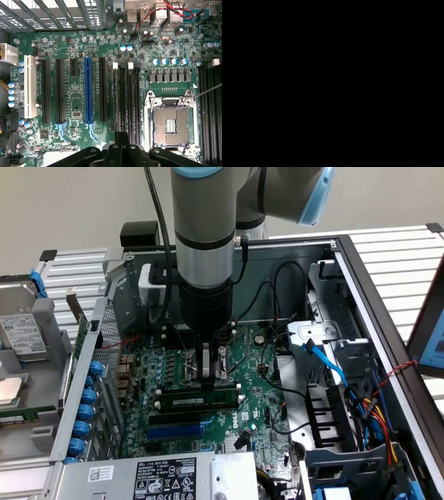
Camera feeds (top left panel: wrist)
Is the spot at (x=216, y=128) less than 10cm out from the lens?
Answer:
nope
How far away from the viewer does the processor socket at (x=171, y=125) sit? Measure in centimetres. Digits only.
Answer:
19.5
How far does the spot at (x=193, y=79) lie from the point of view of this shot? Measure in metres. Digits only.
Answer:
0.198
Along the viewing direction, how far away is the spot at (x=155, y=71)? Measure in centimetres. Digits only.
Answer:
19.8
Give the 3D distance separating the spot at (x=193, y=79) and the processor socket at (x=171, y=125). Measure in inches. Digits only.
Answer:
2.9
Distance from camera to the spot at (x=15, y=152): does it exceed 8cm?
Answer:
yep
